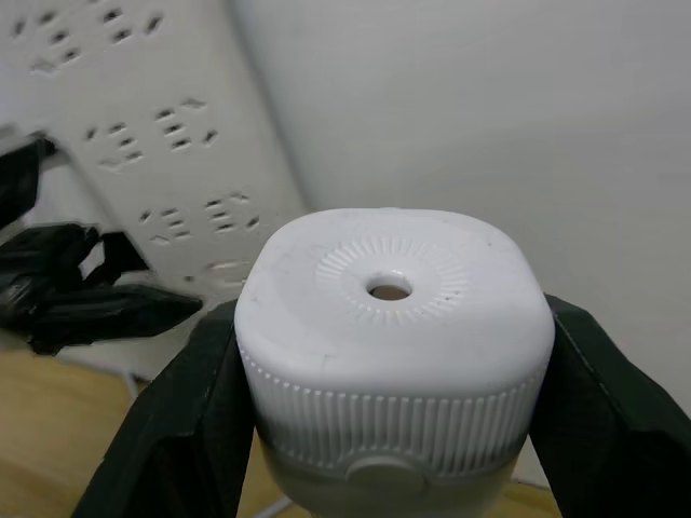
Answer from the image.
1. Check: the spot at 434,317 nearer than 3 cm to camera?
nope
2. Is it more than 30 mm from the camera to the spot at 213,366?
yep
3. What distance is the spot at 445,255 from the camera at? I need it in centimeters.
Around 8.6 cm.
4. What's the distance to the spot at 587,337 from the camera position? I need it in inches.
About 2.8 in.
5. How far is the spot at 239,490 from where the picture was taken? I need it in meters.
0.071 m, roughly.
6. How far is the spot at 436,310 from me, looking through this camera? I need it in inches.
Somewhere near 2.8 in.
